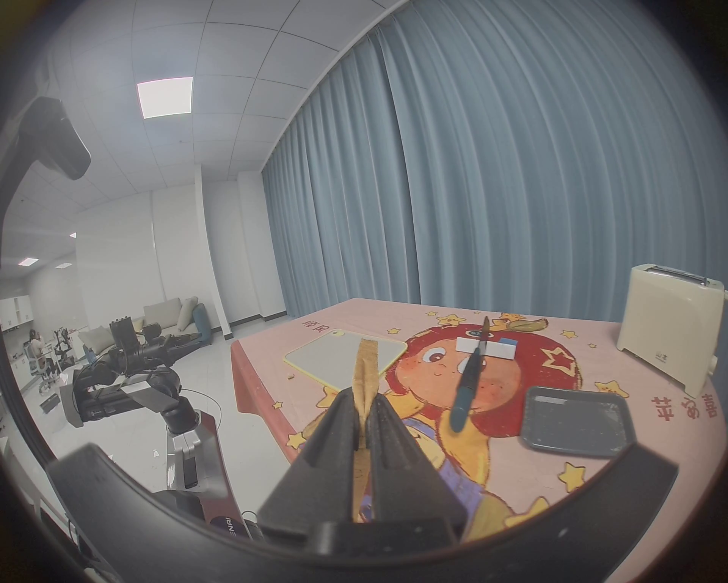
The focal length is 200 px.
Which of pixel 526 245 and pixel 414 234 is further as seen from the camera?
pixel 414 234

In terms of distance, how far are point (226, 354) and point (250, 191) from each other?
2.91 meters

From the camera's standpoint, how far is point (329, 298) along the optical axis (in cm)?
221.4

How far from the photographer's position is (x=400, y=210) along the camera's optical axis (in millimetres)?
1178

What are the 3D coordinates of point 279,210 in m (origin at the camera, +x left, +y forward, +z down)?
(1.318, 2.829, -1.280)

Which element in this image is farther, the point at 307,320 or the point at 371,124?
the point at 371,124

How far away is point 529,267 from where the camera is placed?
73.5cm

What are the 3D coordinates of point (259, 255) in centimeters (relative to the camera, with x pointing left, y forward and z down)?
(194.4, 340.2, -66.8)

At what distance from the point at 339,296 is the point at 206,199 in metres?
3.32

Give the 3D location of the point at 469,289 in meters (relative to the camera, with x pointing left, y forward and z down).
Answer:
(-0.603, 1.038, -0.013)

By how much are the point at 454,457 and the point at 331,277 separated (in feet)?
6.55

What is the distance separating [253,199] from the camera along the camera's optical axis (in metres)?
3.22

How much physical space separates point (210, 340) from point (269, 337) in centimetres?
320.3

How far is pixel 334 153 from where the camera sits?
155.0cm

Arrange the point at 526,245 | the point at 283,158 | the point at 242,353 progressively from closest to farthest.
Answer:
the point at 242,353 → the point at 526,245 → the point at 283,158

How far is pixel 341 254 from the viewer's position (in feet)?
6.07

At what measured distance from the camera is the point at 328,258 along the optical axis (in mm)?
2030

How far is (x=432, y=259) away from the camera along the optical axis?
1132mm

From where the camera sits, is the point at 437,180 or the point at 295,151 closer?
the point at 437,180

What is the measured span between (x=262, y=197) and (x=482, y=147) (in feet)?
12.33

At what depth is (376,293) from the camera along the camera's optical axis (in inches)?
63.03

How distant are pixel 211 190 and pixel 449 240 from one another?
13.726ft

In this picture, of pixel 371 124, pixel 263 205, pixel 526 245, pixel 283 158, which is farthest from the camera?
pixel 263 205
